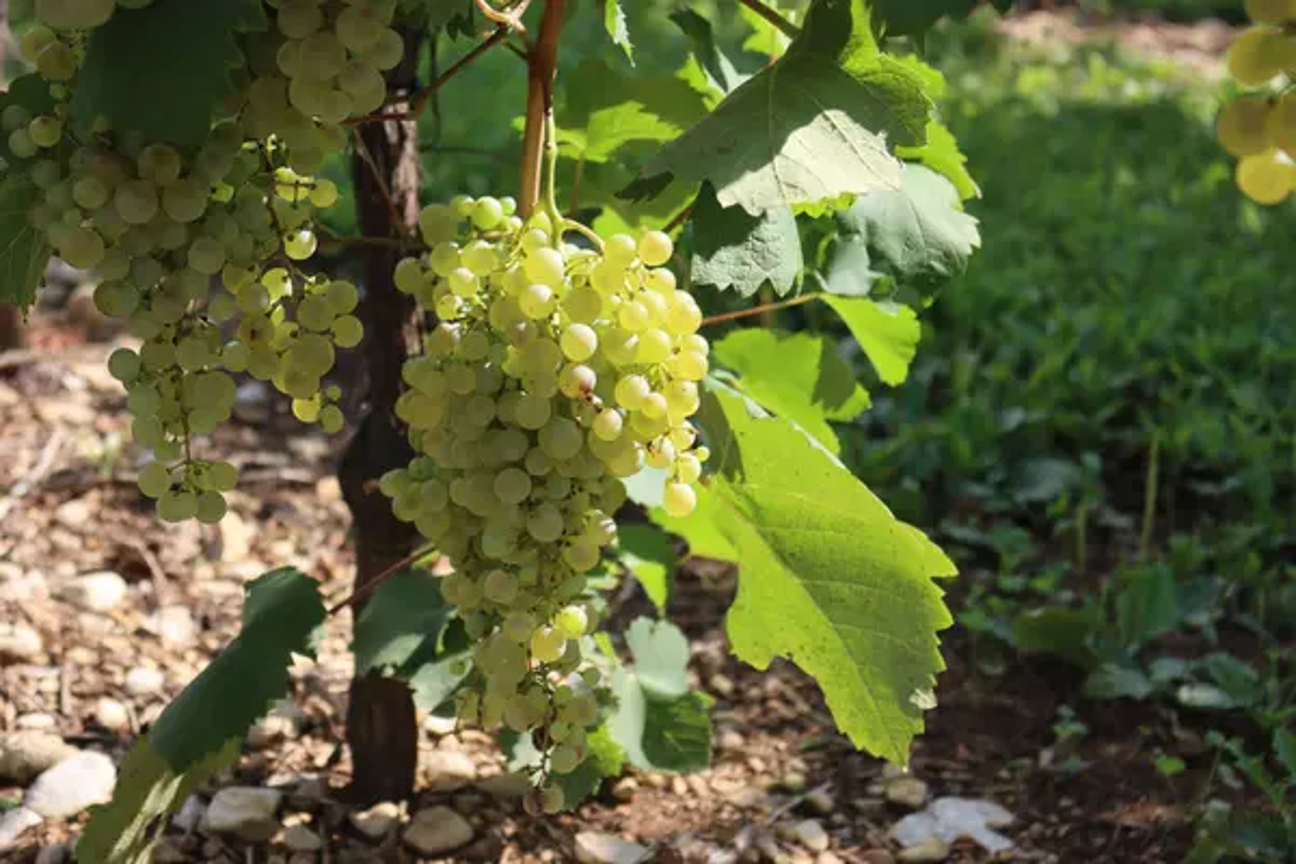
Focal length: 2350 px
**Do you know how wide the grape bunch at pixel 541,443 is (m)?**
Roughly 0.113m.

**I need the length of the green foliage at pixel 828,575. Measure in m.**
Roughly 0.163m.

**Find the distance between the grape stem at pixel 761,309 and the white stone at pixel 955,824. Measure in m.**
Roughly 0.369m.

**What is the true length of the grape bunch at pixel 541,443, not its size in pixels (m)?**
Roughly 0.225m.

